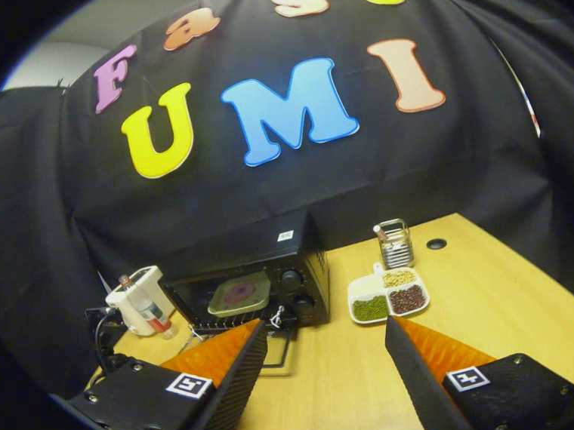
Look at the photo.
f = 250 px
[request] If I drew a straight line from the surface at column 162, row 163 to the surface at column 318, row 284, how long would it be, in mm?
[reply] 677 mm.
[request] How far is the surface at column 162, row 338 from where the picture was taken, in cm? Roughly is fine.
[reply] 55 cm.
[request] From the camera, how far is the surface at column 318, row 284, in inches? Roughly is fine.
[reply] 16 in.
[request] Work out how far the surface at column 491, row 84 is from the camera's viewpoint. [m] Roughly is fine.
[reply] 0.46 m.
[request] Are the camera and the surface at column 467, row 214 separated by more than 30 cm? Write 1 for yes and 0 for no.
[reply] 1
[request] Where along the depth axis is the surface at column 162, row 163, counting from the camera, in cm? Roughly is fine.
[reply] 74 cm.
